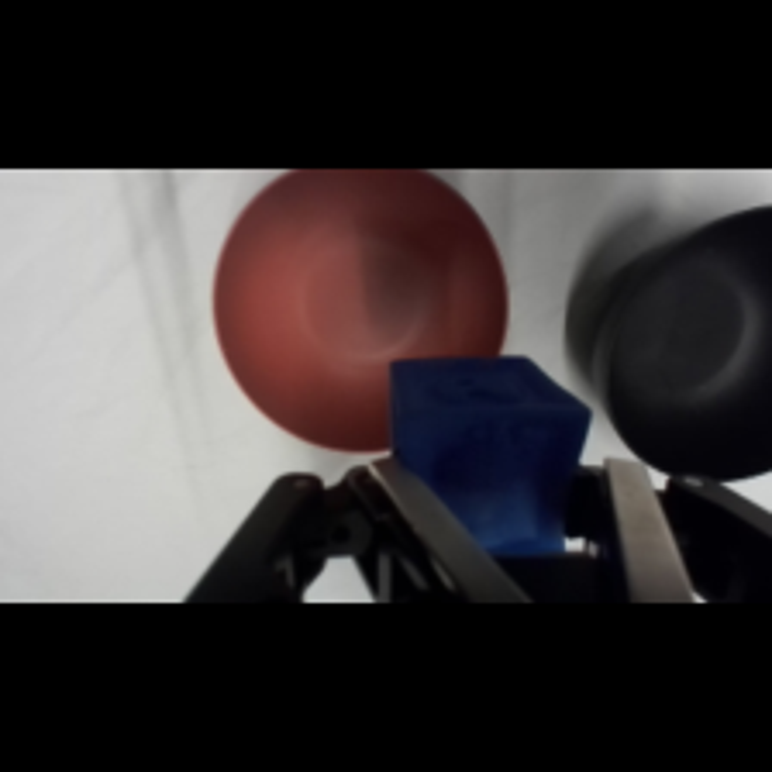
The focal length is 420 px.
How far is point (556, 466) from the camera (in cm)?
12.0
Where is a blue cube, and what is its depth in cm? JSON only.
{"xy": [501, 442], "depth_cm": 11.7}
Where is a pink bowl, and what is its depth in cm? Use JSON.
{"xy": [329, 280], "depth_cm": 29.2}
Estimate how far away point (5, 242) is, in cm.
28.5
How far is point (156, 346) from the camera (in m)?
0.31
